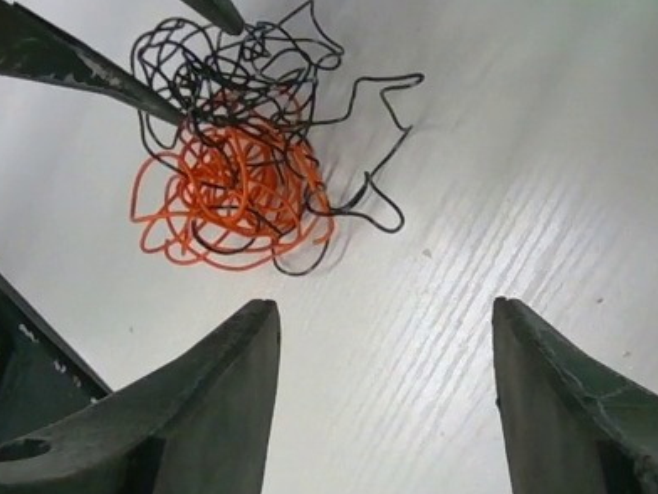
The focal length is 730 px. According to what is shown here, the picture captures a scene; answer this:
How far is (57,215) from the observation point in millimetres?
410

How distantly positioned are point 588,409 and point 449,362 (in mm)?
199

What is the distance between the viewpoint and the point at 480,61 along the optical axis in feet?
0.916

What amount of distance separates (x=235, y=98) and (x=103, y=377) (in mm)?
167

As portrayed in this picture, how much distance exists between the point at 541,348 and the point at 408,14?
22.0cm

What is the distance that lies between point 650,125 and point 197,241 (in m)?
0.194

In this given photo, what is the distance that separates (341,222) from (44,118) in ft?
0.676

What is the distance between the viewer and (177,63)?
0.343 metres

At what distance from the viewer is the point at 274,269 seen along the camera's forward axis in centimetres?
32.9

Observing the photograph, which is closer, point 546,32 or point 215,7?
point 215,7

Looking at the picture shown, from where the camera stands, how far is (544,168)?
0.264 meters

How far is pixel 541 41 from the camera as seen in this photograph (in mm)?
266

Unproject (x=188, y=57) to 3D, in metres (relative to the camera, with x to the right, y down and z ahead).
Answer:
(-0.062, -0.085, 0.330)

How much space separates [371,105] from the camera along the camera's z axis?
305 mm

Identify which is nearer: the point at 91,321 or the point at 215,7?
the point at 215,7

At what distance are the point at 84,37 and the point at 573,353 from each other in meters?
0.364

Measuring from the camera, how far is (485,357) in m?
0.274

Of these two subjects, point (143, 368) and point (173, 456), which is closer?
point (173, 456)

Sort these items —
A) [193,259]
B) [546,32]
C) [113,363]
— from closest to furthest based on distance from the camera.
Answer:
[546,32] < [193,259] < [113,363]

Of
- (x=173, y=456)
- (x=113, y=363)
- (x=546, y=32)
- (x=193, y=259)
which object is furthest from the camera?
(x=113, y=363)

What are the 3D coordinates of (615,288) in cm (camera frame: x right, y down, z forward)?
(10.1, 1.5, 24.9)

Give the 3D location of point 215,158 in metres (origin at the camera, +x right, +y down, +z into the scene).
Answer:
(-0.047, -0.037, 0.309)

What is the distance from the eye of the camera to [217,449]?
0.099 meters
